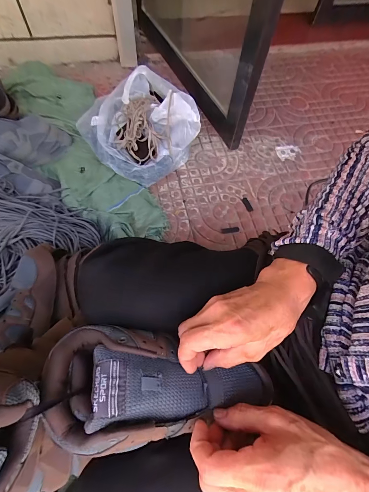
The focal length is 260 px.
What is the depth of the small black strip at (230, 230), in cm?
85.1
